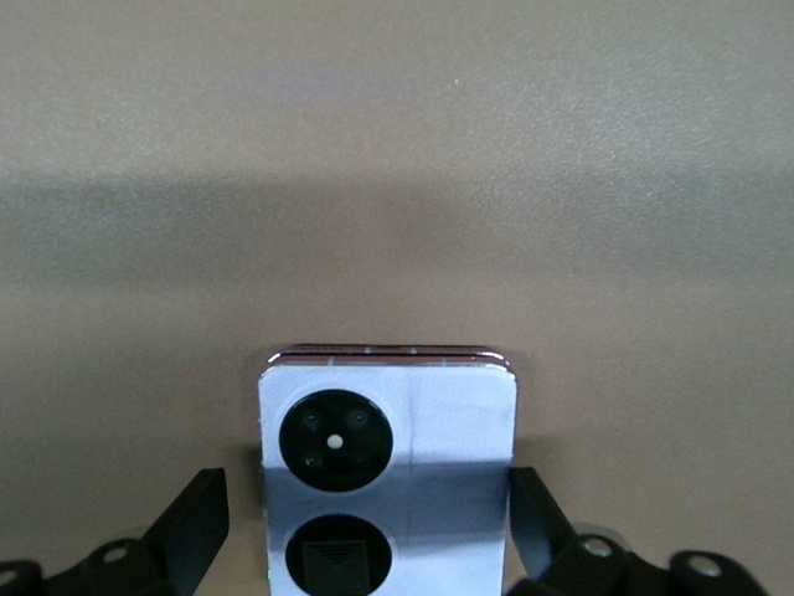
Are my finger tips less than 0.057 m off from the small squarish pale lavender phone seen at <383, 486>? Answer yes or no. -> Yes
